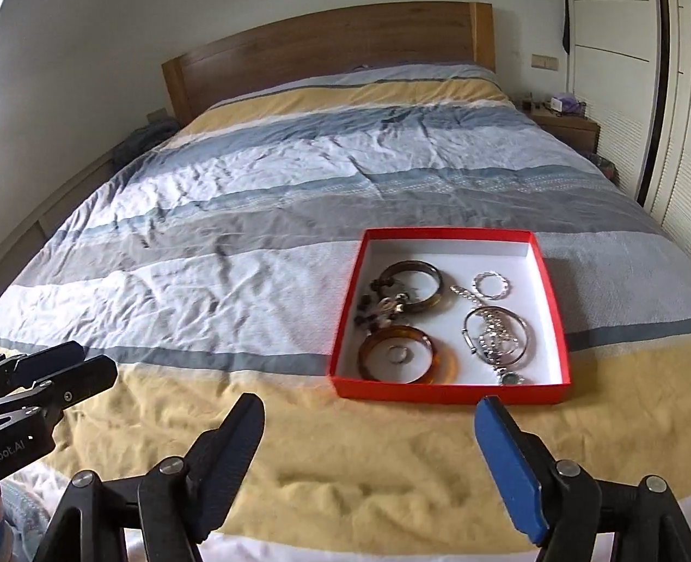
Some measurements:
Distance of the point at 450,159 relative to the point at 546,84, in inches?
59.7 in
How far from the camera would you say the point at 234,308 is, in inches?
15.8 in
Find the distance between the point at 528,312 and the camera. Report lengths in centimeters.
31.4 cm
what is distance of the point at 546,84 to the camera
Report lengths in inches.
57.1 in
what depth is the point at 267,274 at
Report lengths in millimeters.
441 mm
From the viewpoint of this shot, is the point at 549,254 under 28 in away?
yes
